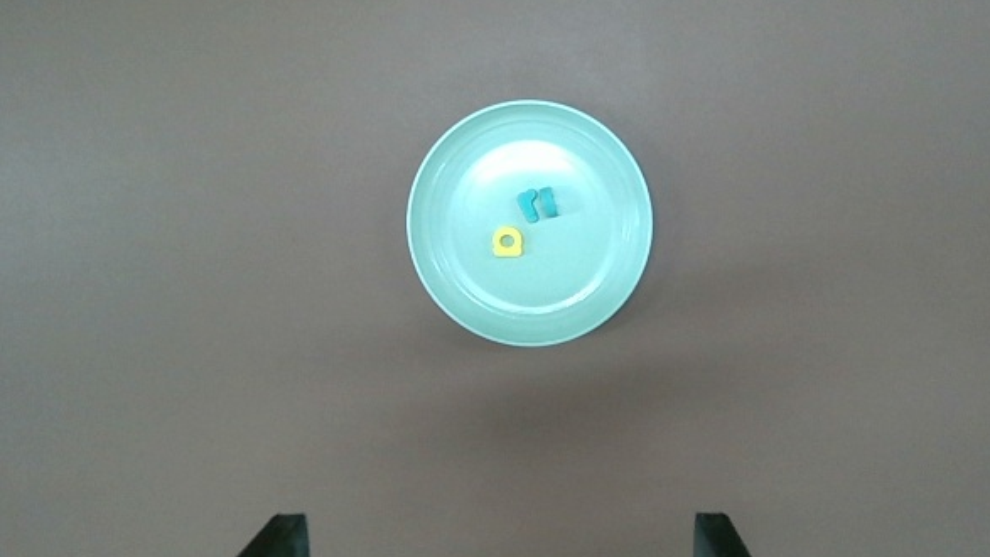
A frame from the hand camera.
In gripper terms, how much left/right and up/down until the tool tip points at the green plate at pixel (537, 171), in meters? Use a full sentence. The gripper is lined up with the green plate at pixel (537, 171) once it moves 0.003m right and 0.119m up.
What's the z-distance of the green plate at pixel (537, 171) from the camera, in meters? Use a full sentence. The z-distance from the camera to the green plate at pixel (537, 171) is 0.539m.
